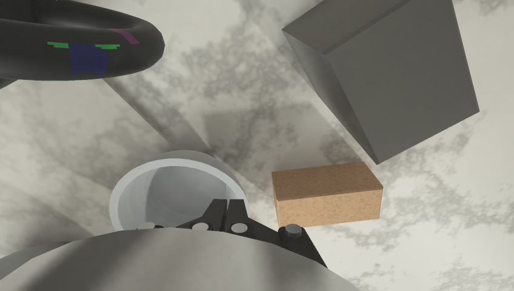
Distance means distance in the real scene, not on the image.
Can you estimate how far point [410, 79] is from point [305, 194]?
Approx. 80 mm.
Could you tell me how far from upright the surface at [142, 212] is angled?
Approx. 23 degrees.
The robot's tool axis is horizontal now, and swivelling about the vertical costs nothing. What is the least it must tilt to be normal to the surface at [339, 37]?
Approx. 1 degree.
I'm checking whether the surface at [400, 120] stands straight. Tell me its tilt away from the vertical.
Approx. 90 degrees.
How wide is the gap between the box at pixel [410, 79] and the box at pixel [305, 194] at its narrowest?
Approx. 42 mm.
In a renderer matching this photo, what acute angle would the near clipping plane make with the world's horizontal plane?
Approx. 28 degrees.
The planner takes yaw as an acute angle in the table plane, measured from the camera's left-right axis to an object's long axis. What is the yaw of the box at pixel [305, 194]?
Approx. 6 degrees.
